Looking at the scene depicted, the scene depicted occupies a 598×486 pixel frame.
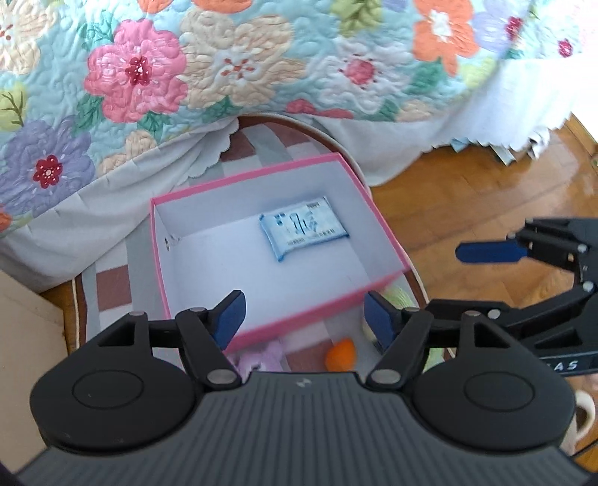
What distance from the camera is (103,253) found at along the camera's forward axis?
38.1 centimetres

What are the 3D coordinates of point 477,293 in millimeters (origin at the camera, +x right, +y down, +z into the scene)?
(333, 117, 448)

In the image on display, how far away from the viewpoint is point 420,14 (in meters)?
0.268

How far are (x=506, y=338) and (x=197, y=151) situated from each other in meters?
0.489

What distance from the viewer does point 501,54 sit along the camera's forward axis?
0.307m

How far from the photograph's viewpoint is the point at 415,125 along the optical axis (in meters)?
0.423

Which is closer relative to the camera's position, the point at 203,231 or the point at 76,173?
the point at 76,173

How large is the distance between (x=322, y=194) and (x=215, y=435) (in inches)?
18.13

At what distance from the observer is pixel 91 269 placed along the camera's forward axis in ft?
1.223

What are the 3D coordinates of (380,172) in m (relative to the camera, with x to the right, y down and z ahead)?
(0.151, -0.116, 0.520)

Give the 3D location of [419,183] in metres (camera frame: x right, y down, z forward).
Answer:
(0.258, -0.108, 0.574)

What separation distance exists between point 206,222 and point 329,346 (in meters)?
0.265

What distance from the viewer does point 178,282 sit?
38.4 centimetres

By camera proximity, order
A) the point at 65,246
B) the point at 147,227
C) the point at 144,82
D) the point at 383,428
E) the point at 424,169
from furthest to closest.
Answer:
the point at 424,169, the point at 147,227, the point at 65,246, the point at 144,82, the point at 383,428

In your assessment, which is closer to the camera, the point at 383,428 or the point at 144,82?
the point at 383,428

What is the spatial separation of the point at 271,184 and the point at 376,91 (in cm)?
20.9

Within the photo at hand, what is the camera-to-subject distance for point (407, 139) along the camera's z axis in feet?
1.460

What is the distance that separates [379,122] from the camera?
416 mm

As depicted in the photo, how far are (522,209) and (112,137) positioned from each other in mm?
933

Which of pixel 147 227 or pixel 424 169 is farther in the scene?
pixel 424 169

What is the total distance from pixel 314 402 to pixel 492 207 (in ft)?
2.328

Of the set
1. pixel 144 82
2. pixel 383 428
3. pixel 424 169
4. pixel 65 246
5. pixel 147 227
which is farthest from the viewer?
pixel 424 169

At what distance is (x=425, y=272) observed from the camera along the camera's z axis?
0.459m
